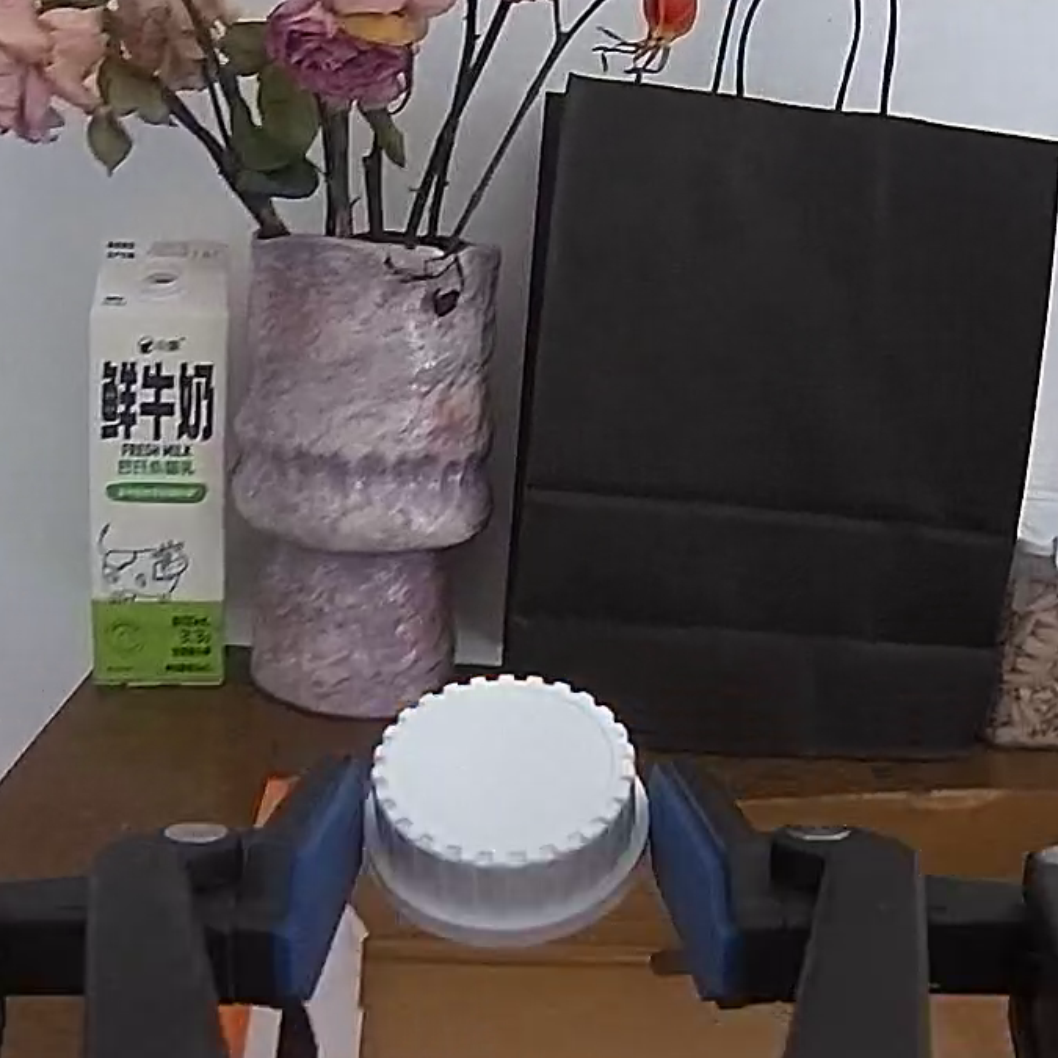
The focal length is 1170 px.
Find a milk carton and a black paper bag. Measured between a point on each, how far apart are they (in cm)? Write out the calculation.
Milk carton: pixel (157, 463), depth ≈ 57.1 cm
Black paper bag: pixel (787, 447), depth ≈ 55.5 cm
Difference across the image ≈ 31.1 cm
Depth difference = 57.1 - 55.5 = 1.6 cm
Straight-line distance = sqrt(difference across the image^2 + depth difference^2) = sqrt(31.1^2 + 1.6^2) = 31.1 cm
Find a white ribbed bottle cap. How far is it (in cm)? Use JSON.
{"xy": [502, 795], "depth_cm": 14.4}
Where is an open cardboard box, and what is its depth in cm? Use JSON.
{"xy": [522, 1013], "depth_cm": 36.4}
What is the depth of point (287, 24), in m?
0.419
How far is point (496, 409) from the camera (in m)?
0.605
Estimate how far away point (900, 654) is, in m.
0.570
